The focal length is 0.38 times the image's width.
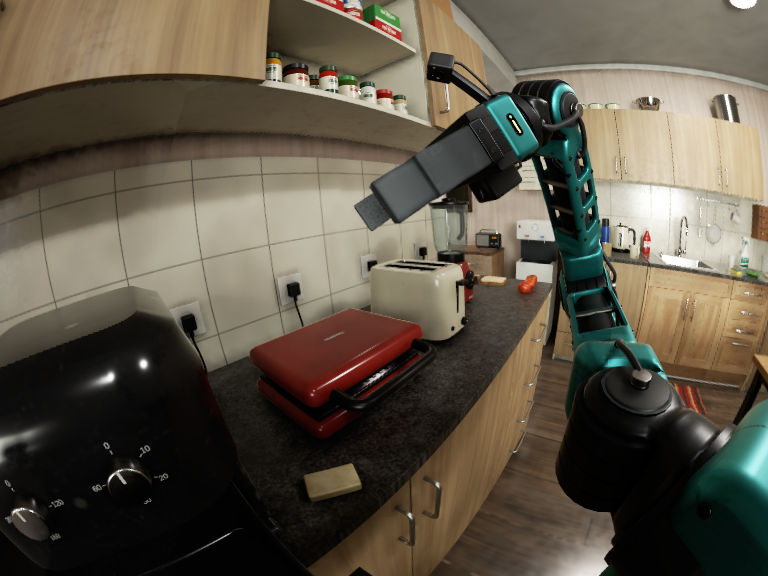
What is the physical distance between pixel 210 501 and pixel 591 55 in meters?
3.148

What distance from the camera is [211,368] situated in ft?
2.176

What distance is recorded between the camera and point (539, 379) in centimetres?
191.1

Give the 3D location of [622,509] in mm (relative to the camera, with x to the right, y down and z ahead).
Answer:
(157, 146, 104)

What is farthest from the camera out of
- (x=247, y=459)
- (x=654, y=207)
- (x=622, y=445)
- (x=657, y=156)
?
(x=654, y=207)

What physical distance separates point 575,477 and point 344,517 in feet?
0.934

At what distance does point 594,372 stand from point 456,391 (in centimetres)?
38.5

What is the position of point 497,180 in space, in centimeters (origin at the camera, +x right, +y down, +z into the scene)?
(9.1, -8.7, 21.1)

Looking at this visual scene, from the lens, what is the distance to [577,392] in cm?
16.6

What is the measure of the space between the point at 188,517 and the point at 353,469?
0.264 m

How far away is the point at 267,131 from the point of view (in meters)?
0.676

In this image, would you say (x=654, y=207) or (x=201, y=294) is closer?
(x=201, y=294)

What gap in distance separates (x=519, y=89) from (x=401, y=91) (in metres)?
0.753

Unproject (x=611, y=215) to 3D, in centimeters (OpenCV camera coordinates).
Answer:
(202.8, -64.6, 198.5)

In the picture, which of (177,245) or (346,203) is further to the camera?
(346,203)

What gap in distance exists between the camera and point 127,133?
0.387 m

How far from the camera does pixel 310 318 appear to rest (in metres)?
0.908

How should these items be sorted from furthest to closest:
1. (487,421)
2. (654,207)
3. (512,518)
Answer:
(654,207)
(512,518)
(487,421)

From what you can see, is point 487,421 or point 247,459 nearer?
point 247,459

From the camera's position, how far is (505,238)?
9.040 feet

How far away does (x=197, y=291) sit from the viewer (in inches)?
24.46

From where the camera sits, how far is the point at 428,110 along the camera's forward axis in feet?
2.586

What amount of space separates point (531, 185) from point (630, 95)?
4.563ft
